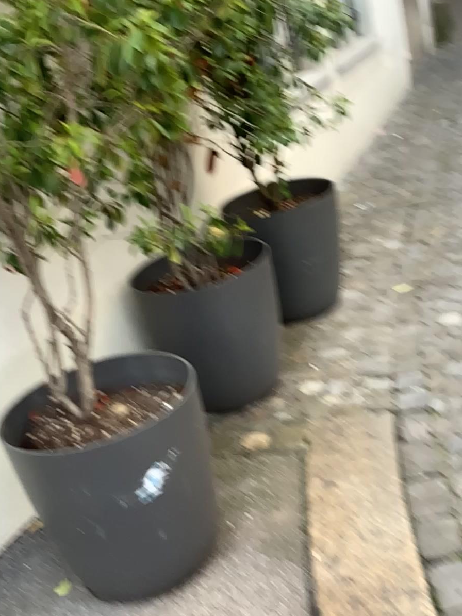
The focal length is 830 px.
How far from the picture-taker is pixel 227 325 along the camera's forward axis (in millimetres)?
2957

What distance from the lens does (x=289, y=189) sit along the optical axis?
3.62 meters

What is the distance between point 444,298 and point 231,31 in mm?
1660

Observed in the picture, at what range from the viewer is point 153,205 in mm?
2756

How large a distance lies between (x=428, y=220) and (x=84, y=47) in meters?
3.07

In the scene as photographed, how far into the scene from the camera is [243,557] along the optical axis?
229 centimetres

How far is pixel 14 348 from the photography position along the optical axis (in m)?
2.77

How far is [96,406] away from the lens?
2268mm

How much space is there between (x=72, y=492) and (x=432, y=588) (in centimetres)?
93

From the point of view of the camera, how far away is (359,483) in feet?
8.19

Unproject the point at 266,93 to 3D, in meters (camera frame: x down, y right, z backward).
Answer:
(-0.72, 0.12, -2.84)

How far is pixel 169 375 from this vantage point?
2352 mm

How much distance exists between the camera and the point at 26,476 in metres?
2.06

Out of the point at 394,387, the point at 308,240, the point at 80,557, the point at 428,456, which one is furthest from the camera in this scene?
the point at 308,240

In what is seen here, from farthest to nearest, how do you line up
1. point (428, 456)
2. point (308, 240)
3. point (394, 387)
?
point (308, 240), point (394, 387), point (428, 456)

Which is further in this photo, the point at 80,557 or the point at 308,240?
the point at 308,240

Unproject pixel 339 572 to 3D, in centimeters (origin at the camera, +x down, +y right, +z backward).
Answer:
(70, 29, -214)

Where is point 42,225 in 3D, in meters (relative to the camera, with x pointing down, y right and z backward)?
(-0.21, -0.48, -2.16)

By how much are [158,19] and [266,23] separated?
98cm

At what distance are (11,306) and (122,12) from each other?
1172 millimetres

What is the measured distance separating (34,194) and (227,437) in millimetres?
1148

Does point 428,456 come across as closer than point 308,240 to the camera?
Yes
